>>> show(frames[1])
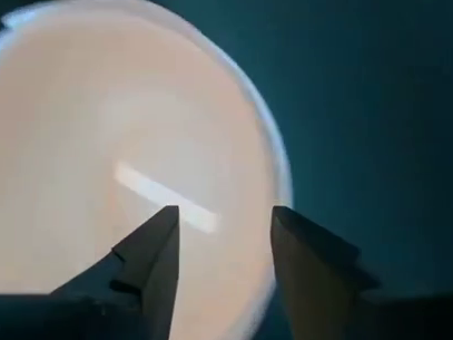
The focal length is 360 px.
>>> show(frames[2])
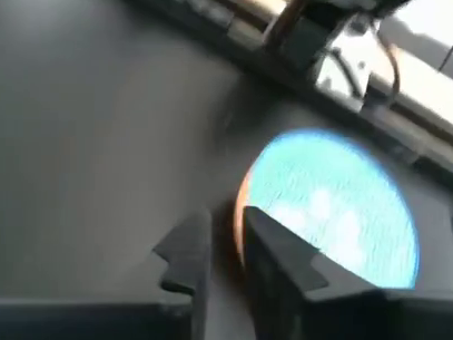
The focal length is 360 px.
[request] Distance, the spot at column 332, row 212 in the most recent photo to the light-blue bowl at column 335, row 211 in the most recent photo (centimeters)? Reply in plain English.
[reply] The real-world distance between the spot at column 332, row 212 in the most recent photo and the light-blue bowl at column 335, row 211 in the most recent photo is approximately 0.3 centimetres.
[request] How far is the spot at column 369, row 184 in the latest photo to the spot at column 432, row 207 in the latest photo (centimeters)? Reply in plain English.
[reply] Straight-line distance, the spot at column 369, row 184 in the latest photo to the spot at column 432, row 207 in the latest photo: 14.2 centimetres.
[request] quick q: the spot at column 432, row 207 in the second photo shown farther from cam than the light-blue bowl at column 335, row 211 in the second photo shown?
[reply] yes
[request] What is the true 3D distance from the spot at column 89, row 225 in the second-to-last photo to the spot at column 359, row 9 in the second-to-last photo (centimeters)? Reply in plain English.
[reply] The actual distance between the spot at column 89, row 225 in the second-to-last photo and the spot at column 359, row 9 in the second-to-last photo is close to 25.0 centimetres.
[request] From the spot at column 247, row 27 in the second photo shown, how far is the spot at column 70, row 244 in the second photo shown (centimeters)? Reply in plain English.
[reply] From the spot at column 247, row 27 in the second photo shown to the spot at column 70, row 244 in the second photo shown it is 29.6 centimetres.
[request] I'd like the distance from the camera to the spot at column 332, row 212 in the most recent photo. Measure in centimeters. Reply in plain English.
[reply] In camera coordinates, the spot at column 332, row 212 in the most recent photo has a depth of 29.8 centimetres.
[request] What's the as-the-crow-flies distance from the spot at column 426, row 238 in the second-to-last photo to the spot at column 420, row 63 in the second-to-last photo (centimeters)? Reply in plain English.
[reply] From the spot at column 426, row 238 in the second-to-last photo to the spot at column 420, row 63 in the second-to-last photo it is 12.8 centimetres.
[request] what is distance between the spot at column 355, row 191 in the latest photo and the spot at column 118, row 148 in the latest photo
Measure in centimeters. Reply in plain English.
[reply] The straight-line distance between the spot at column 355, row 191 in the latest photo and the spot at column 118, row 148 in the latest photo is 19.4 centimetres.
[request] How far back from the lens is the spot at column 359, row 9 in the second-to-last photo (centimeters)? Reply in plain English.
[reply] The image puts the spot at column 359, row 9 in the second-to-last photo at a depth of 28.1 centimetres.
